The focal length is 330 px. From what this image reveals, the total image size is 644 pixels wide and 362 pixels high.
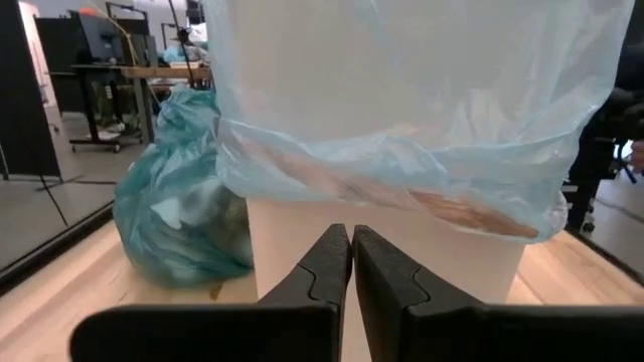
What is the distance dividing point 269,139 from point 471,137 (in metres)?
0.09

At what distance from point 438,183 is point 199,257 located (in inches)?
11.18

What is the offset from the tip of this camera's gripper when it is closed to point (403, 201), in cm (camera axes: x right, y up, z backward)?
(2.5, 1.2, -3.6)

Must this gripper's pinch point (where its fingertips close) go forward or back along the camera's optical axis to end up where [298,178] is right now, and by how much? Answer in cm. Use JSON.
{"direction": "forward", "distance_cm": 4.5}

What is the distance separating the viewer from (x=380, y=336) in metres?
0.08

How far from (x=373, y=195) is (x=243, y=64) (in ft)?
0.28

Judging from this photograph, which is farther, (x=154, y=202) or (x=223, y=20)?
(x=154, y=202)

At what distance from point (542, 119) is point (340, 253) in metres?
0.12

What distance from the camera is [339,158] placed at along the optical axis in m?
0.15

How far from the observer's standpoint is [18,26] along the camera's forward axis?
2186 millimetres

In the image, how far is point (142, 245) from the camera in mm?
326

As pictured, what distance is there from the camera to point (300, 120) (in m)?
0.16

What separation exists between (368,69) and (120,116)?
3933mm

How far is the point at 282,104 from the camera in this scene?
0.16m

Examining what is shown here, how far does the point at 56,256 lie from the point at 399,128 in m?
0.47

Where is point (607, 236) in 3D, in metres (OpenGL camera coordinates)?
(1.775, -0.327, -2.026)

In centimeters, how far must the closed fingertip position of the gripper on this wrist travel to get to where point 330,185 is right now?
4.5

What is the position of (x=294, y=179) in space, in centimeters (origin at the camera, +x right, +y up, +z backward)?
(-1.4, 0.3, -15.5)

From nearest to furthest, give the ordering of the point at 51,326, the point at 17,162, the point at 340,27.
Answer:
the point at 340,27 < the point at 51,326 < the point at 17,162

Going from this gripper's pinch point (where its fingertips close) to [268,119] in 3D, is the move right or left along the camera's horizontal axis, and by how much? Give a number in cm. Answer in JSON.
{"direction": "left", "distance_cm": 3.7}

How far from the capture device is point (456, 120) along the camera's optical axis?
14.8 cm

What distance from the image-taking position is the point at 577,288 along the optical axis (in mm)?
374

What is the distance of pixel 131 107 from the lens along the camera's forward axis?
3.35 metres

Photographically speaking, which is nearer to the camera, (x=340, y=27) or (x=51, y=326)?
(x=340, y=27)

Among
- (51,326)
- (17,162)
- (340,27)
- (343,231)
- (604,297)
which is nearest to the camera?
(343,231)

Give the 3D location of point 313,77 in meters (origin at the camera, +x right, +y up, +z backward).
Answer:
(-0.005, 0.050, -0.152)

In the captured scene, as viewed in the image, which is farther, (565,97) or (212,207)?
(212,207)
